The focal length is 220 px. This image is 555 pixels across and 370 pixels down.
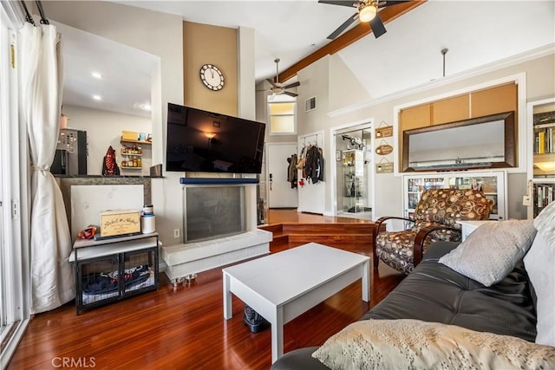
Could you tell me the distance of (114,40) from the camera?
2387 millimetres

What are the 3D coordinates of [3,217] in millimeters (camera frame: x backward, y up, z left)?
(-1579, -236, 1968)

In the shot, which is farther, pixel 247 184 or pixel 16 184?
pixel 247 184

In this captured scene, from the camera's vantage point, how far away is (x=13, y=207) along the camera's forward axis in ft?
5.30

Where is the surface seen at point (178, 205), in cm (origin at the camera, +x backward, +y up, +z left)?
(-271, -26, 122)

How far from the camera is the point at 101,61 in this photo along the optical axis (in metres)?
2.81

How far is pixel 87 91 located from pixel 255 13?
326 centimetres

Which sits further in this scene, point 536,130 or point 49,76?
point 536,130

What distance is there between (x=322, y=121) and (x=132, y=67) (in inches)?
147

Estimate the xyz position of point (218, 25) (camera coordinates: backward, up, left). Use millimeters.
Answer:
(-3088, 2237, 821)

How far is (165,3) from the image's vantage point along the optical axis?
8.45 feet

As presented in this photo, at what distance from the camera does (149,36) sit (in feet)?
8.40

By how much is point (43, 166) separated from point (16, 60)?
0.82 meters

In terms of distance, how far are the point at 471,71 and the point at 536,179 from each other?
5.43 ft

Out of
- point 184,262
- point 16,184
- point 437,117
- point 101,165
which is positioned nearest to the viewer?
point 16,184

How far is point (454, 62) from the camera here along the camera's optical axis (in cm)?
391

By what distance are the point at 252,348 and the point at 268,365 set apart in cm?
17

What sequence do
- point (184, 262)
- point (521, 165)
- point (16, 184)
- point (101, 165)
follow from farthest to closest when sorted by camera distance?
point (101, 165), point (521, 165), point (184, 262), point (16, 184)

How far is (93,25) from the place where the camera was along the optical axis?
89.4 inches

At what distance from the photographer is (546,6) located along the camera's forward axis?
9.30 feet

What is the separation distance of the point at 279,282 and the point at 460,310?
3.15ft

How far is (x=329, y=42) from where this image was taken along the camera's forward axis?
4.58 m

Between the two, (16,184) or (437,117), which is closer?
(16,184)
